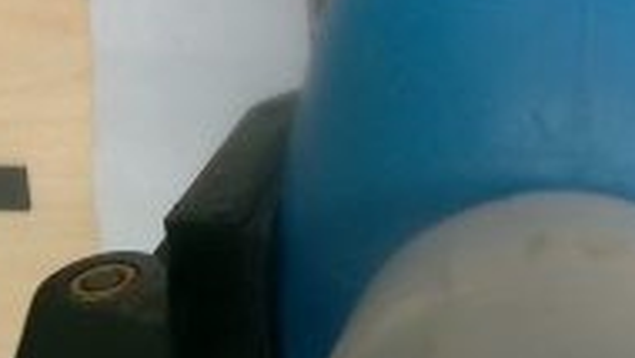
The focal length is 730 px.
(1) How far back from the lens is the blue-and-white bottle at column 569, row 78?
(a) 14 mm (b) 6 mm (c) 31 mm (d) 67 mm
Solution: (d)
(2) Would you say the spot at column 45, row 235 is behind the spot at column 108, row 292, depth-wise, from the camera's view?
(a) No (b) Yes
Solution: (b)
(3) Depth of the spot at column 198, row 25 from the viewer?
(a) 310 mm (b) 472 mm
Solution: (a)
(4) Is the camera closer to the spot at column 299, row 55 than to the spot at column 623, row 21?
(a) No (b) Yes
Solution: (a)
